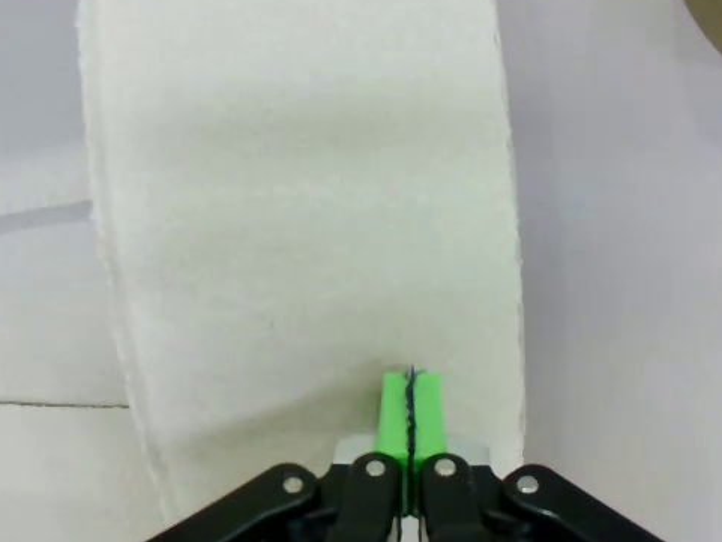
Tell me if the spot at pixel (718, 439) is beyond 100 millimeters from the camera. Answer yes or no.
yes
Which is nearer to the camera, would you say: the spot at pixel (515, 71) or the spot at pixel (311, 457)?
spot at pixel (311, 457)
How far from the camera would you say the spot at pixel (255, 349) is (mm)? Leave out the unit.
128
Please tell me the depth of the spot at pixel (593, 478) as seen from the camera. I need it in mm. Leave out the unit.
248
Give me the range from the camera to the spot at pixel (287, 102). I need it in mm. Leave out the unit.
117
